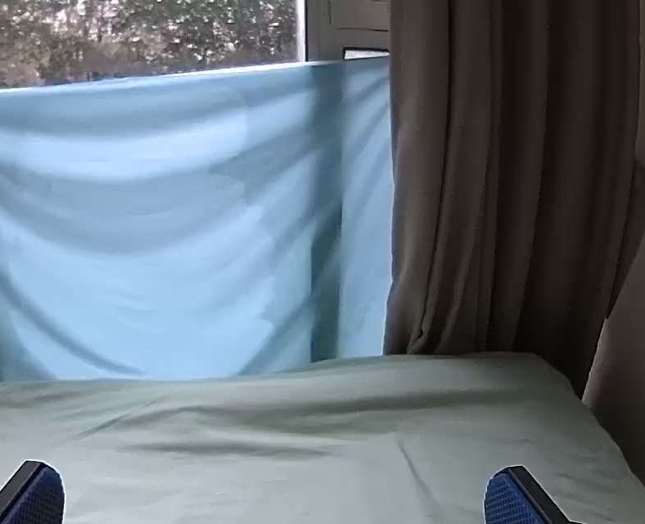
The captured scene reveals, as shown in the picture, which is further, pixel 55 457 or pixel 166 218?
pixel 166 218

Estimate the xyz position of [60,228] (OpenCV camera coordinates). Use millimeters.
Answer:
(-580, -90, 1019)

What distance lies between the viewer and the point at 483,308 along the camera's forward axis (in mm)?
1055

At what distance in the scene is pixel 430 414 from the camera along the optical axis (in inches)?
34.10

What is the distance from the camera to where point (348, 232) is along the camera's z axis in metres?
1.15

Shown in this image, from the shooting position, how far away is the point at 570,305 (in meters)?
1.09

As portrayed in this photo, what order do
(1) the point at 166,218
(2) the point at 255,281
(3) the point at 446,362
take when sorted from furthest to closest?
(2) the point at 255,281 → (1) the point at 166,218 → (3) the point at 446,362

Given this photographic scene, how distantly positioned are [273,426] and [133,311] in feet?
1.61

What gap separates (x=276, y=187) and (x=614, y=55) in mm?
799

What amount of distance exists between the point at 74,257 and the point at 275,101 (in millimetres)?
563

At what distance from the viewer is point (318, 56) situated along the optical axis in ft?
3.37

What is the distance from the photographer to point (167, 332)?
3.756 feet

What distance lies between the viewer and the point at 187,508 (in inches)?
26.06

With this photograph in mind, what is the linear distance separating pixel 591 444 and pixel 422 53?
0.75 meters

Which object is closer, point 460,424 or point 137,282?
point 460,424

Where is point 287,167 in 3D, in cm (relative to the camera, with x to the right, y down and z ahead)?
(-7.2, -20.4, 107.0)

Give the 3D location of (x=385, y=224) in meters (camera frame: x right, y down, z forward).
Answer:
(0.144, -0.086, 1.144)

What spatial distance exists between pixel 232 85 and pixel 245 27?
142 mm

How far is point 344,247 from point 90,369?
70.0cm

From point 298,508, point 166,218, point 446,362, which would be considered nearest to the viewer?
point 298,508

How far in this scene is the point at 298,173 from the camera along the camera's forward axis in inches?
42.47

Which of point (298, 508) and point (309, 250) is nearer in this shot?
point (298, 508)

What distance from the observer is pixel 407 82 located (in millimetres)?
854
